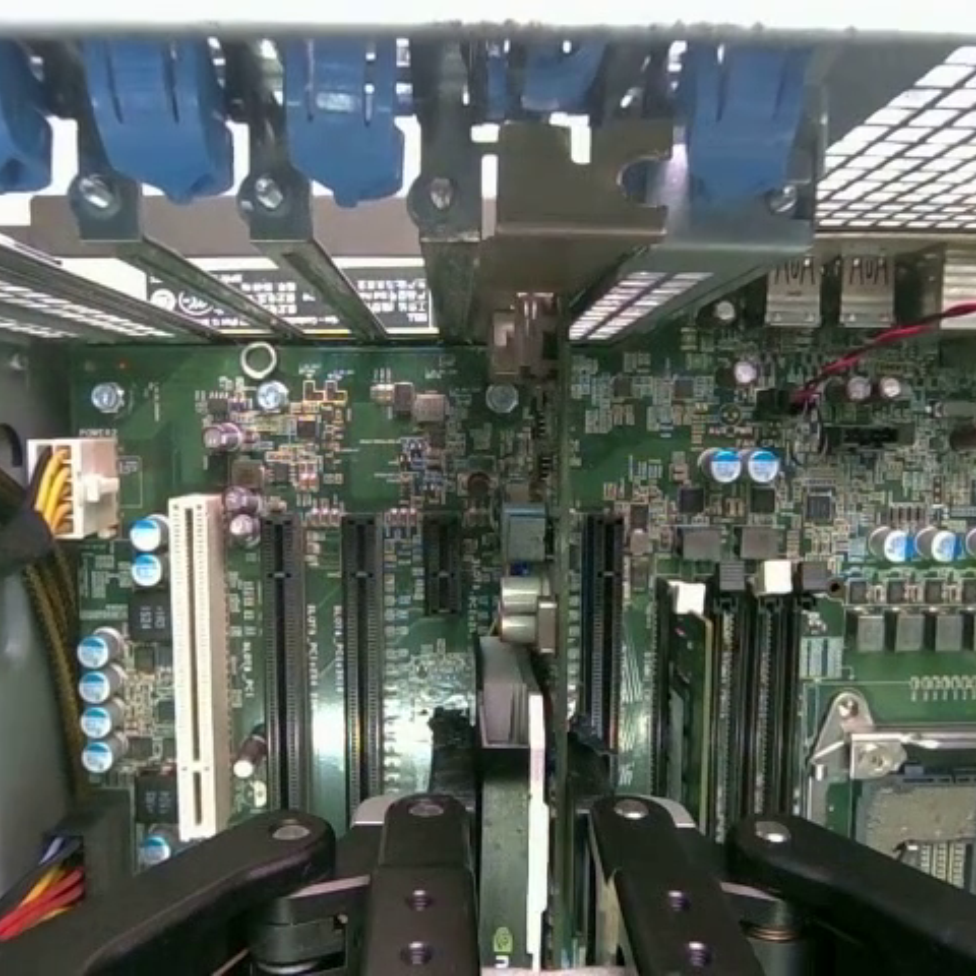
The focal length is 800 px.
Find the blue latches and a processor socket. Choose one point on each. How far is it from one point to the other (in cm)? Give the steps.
Blue latches: at (155, 104), depth ≈ 7.9 cm
Processor socket: at (936, 796), depth ≈ 21.3 cm
Gap across the image ≈ 19.6 cm
Depth gap = 21.3 − 7.9 = 13.4 cm
Straight-line distance = √(gap across the image² + depth gap²) = √(19.6² + 13.4²) = 23.7 cm
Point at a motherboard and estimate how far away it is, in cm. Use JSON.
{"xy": [379, 468], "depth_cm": 20.6}
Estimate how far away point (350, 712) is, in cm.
20.9
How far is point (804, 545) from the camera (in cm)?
21.0
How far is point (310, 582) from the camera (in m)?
0.21
